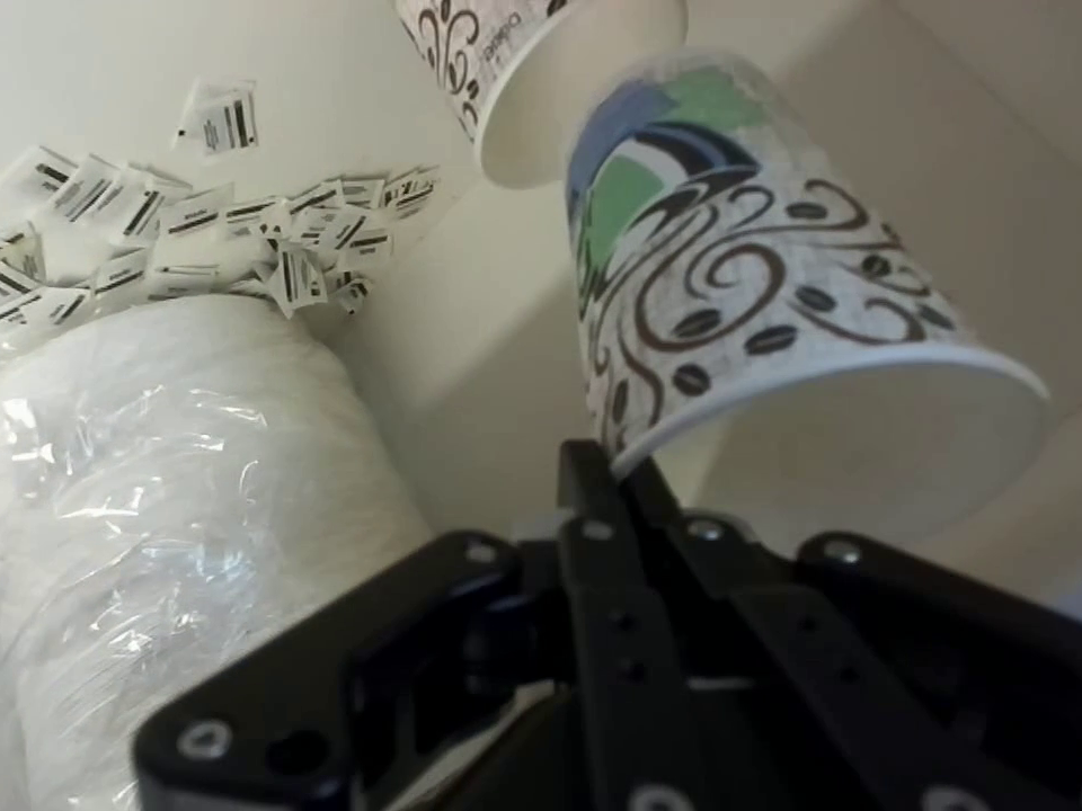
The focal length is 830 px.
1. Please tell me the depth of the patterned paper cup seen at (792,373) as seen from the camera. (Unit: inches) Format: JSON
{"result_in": 5.2}
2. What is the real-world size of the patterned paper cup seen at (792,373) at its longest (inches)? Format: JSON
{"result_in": 4.9}
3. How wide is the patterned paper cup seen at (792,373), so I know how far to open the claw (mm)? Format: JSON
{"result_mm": 68}
